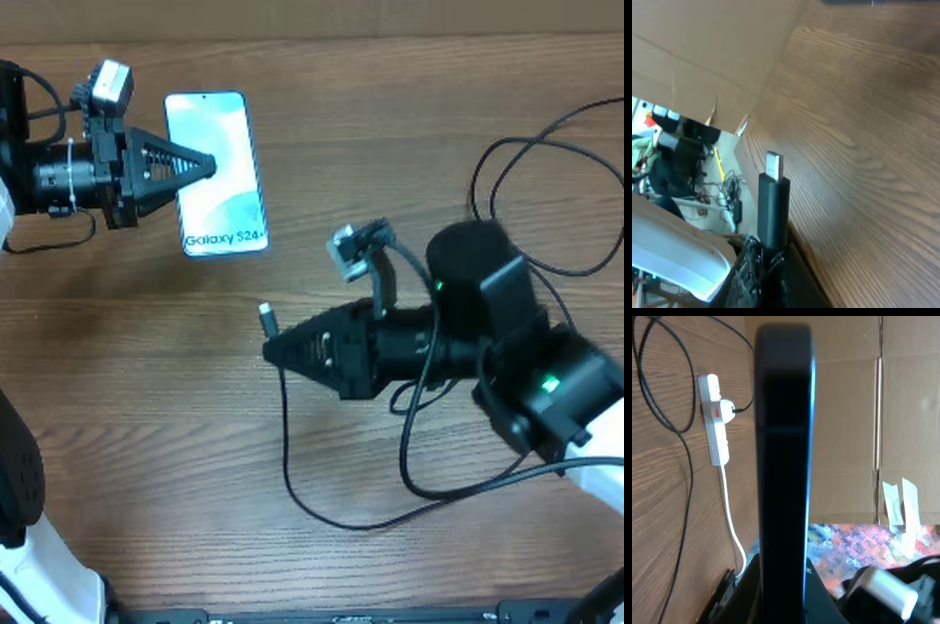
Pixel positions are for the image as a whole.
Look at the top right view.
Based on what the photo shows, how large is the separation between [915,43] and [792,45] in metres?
0.410

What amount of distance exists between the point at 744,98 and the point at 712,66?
131mm

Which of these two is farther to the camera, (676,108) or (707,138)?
(707,138)

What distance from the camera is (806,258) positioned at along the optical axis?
473mm

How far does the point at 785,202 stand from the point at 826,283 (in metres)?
0.386

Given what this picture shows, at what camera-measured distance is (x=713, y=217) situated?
292.2 cm

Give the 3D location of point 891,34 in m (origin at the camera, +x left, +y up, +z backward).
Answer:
(-0.174, 0.197, -0.460)

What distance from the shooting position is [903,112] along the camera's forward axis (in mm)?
397

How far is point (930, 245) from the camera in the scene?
0.315 metres

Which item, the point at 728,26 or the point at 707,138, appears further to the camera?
the point at 707,138

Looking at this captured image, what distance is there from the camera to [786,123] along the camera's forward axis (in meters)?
0.663

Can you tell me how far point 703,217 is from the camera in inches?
124.02

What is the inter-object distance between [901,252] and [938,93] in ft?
0.676

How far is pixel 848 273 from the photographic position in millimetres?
394

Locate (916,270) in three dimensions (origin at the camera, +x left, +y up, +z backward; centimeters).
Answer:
(-14.8, -13.3, -31.9)

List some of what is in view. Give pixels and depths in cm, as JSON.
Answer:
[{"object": "connector", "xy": [774, 201], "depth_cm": 8.2}]

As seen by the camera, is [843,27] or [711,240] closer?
[711,240]

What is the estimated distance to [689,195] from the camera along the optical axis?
3.335 m
